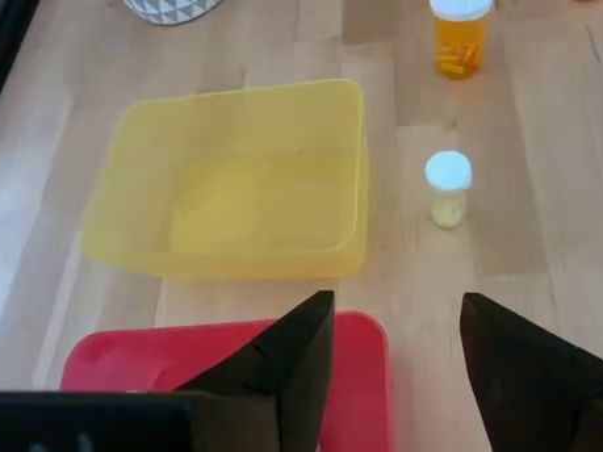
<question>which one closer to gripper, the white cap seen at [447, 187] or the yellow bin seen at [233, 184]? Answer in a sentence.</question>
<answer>The white cap is nearest.</answer>
